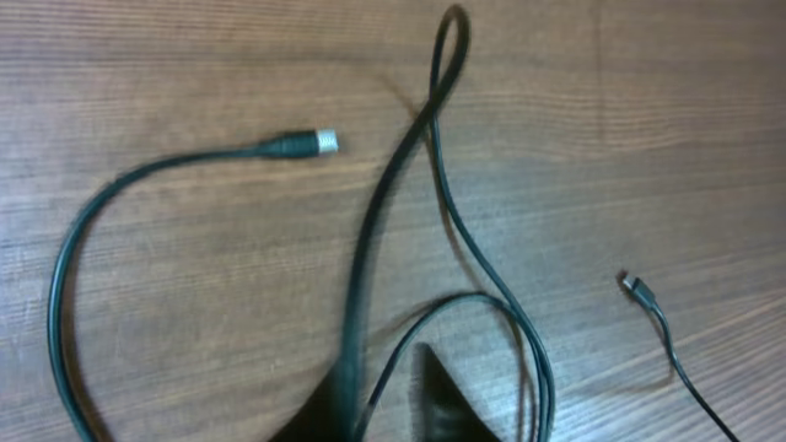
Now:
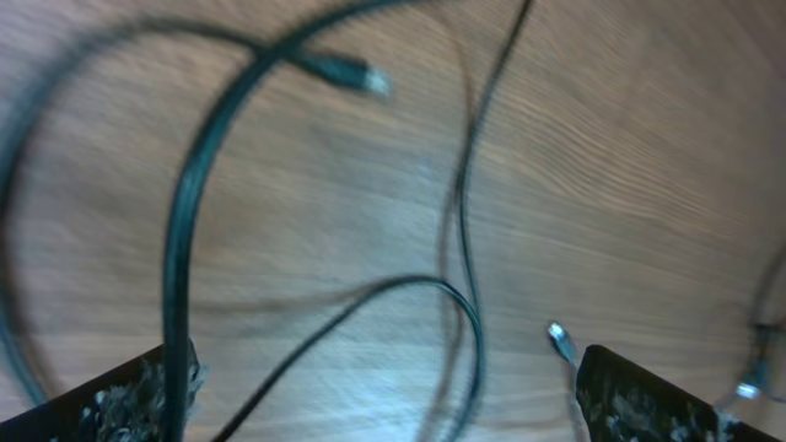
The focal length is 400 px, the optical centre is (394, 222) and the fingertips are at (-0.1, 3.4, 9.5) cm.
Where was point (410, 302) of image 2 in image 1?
[450, 319]
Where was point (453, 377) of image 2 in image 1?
[528, 374]
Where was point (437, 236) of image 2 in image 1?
[451, 248]
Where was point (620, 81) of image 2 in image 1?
[580, 29]
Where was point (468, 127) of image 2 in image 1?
[431, 140]
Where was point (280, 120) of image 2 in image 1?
[260, 207]
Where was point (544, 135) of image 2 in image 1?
[519, 114]
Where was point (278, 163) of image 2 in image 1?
[274, 243]
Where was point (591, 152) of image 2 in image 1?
[578, 108]
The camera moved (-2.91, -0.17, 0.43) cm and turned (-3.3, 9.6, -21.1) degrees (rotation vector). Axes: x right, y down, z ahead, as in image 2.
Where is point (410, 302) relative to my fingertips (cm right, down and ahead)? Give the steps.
In image 1: (450, 319)
Lens distortion: small
With the camera's turn undone = (450, 319) rotated by (3.3, -9.6, 21.1) degrees = (350, 296)
Parallax in x = 350 − 410 = -60 px
Pixels from centre = 350 − 394 = -44 px
Depth = (focal length × move right − pixels from centre × move ahead) / parallax = (400 × (-2.91) − (-44) × 0.43) / (-60) = (-1164 − (-18.92)) / (-60) = -1145.08 / (-60) = 19.1 cm
Right of the camera = (x − centre x) × depth / focal length = (410 − 394) × 19.1 / 400 = 0.8 cm
Down from the camera = (y − centre y) × depth / focal length = (302 − 222) × 19.1 / 400 = 3.8 cm
From the fingertips = (right, down, depth) − fingertips = (0.8, 3.8, 19.1) − (-0.1, 3.4, 9.5) = (0.9, 0.4, 9.6) cm
Would closing now pinch that exact spot? no
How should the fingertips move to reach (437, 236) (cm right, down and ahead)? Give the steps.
In image 1: (451, 248)
Lens distortion: small
With the camera's turn undone = (451, 248) rotated by (3.3, -9.6, 21.1) degrees = (376, 232)
Parallax in x = 376 − 437 = -61 px
Pixels from centre = 376 − 394 = -18 px
Depth = (focal length × move right − pixels from centre × move ahead) / parallax = (400 × (-2.91) − (-18) × 0.43) / (-61) = (-1164 − (-7.74)) / (-61) = -1156.26 / (-61) = 19.0 cm
Right of the camera = (x − centre x) × depth / focal length = (437 − 394) × 19.0 / 400 = 2.0 cm
Down from the camera = (y − centre y) × depth / focal length = (236 − 222) × 19.0 / 400 = 0.7 cm
From the fingertips = (right, down, depth) − fingertips = (2.0, 0.7, 19.0) − (-0.1, 3.4, 9.5) = (2.1, -2.7, 9.5) cm
Would closing now pinch that exact spot? no
